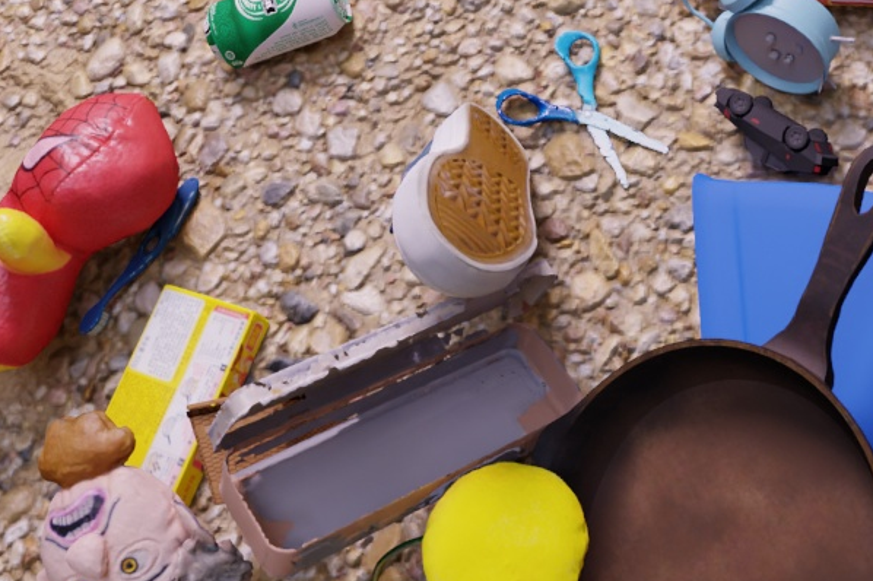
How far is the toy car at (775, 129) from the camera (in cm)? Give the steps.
Opposite edges: (714, 92), (837, 163)
Actual size parallel to the image plane ~ 9.3 cm
Apparent size = sqrt((837 - 714)**2 + (163 - 92)**2) = 142 px
Focal length ~ 1340 px
Depth = focal length * actual size / apparent size = 1340 * 9.3 / 142 = 87.8 cm
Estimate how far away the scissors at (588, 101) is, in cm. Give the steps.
Opposite edges: (555, 38), (667, 152)
Actual size parallel to the image plane ~ 11.1 cm
Apparent size = sqrt((667 - 555)**2 + (152 - 38)**2) = 160 px
Depth = focal length * actual size / apparent size = 1340 * 11.1 / 160 = 93.0 cm
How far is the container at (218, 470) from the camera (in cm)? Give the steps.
Opposite edges: (303, 392), (216, 496)
Actual size parallel to the image plane ~ 8.4 cm
Apparent size = sqrt((303 - 216)**2 + (496 - 392)**2) = 136 px
Depth = focal length * actual size / apparent size = 1340 * 8.4 / 136 = 82.8 cm
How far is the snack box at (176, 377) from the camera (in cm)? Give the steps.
Opposite edges: (220, 299), (145, 471)
Actual size parallel to the image plane ~ 12.5 cm
Apparent size = sqrt((220 - 145)**2 + (471 - 299)**2) = 188 px
Depth = focal length * actual size / apparent size = 1340 * 12.5 / 188 = 89.1 cm
